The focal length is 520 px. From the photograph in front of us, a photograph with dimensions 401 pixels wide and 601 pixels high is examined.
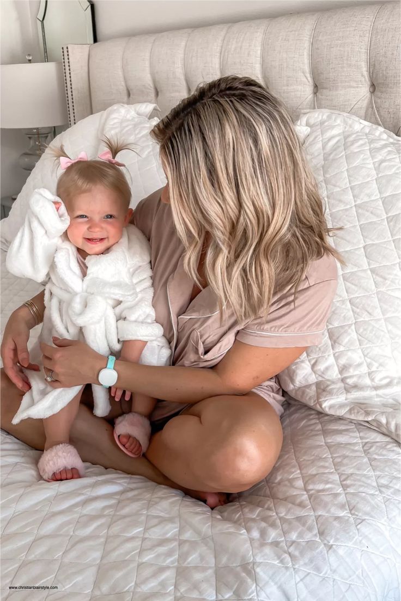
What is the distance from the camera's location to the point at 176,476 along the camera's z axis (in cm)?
117

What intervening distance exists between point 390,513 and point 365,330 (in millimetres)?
418

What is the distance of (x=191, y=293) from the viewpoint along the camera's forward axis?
1.28m

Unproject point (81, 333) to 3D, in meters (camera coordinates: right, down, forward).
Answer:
(-0.30, 0.08, 1.30)

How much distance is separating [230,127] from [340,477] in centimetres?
71

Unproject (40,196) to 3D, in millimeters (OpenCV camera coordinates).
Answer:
(-376, -244, 1231)

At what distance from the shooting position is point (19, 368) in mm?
1346

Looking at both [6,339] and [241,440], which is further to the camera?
[6,339]

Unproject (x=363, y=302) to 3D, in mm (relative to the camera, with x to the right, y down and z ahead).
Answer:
(388, 5, 1247)

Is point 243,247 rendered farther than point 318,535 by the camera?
Yes

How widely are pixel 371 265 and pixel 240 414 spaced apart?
49 cm

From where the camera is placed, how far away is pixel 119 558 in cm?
90

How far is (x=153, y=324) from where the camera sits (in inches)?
49.5

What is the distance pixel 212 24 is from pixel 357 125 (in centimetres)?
95

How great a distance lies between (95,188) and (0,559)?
805mm

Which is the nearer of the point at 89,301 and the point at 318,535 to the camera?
the point at 318,535

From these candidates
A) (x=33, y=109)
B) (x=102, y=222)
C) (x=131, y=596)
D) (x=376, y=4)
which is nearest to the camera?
(x=131, y=596)

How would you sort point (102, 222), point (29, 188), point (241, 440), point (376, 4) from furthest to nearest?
point (29, 188) → point (376, 4) → point (102, 222) → point (241, 440)

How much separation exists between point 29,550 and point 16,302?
1.03m

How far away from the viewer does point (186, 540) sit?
943 mm

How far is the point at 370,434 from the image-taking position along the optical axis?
3.79 ft

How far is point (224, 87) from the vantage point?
104 cm

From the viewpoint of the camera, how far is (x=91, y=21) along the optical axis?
103 inches
